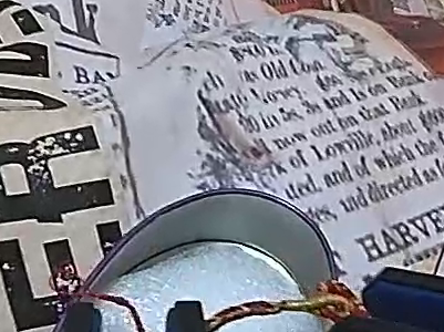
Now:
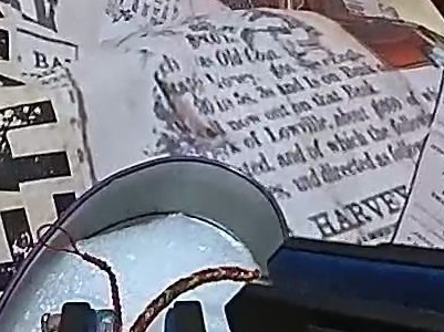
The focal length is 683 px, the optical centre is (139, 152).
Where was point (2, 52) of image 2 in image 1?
[42, 69]
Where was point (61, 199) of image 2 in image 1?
[104, 230]
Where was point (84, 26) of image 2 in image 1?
[125, 34]
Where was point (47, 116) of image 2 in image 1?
[88, 143]
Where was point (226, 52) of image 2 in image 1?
[271, 64]
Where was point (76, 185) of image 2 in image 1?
[120, 214]
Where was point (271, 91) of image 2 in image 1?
[317, 105]
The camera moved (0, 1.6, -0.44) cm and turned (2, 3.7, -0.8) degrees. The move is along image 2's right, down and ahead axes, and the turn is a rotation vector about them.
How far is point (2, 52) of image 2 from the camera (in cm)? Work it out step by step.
In image 1: (42, 69)
Lens distortion: small
Corrected for the turn = (42, 69) rotated by (-2, -3.7, 0.8) degrees = (-2, 91)
Shift in y = 91 - 52 = 39 px
Pixels from centre = 91 - 152 = -61 px
Depth = (focal length × move down - pixels from centre × move ahead) / shift = (683 × 1.6 - (-61) × (-0.44)) / 39 = (1092.8 - 26.84) / 39 = 1065.96 / 39 = 27.3 cm
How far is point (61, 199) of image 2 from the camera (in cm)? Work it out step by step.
In image 1: (104, 230)
Lens distortion: small
Corrected for the turn = (104, 230) rotated by (-2, -3.7, 0.8) degrees = (58, 254)
Shift in y = 254 - 199 = 55 px
Pixels from centre = 254 - 152 = 102 px
Depth = (focal length × move down - pixels from centre × move ahead) / shift = (683 × 1.6 - 102 × (-0.44)) / 55 = (1092.8 - (-44.88)) / 55 = 1137.68 / 55 = 20.7 cm
